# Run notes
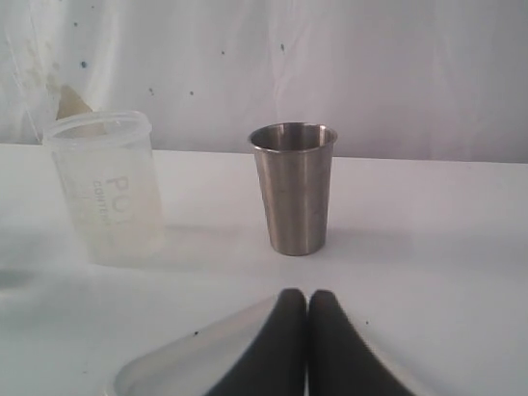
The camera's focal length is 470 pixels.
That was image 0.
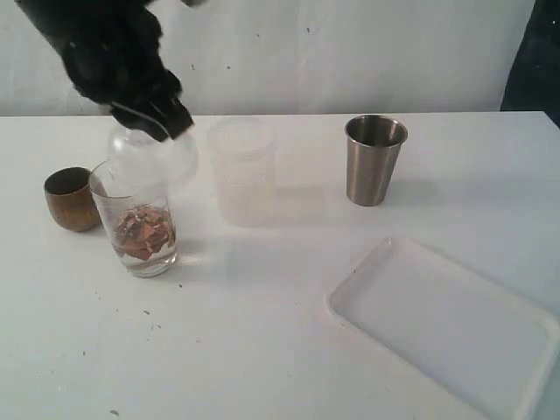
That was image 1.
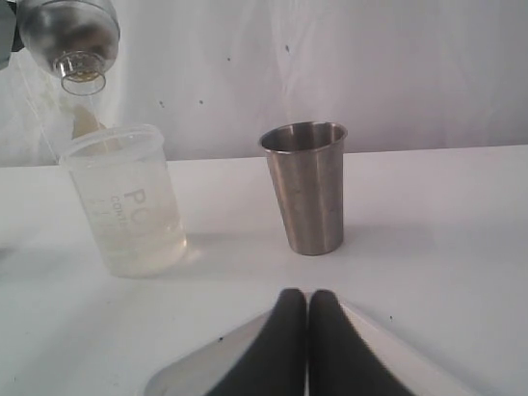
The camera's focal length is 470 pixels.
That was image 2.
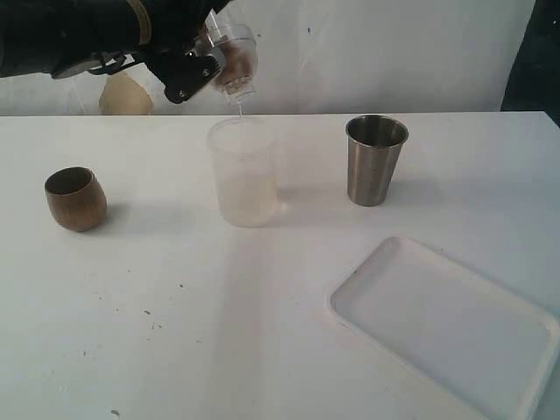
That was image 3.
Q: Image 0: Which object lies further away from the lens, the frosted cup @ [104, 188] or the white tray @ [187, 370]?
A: frosted cup
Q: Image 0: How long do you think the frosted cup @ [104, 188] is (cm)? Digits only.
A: 16.3
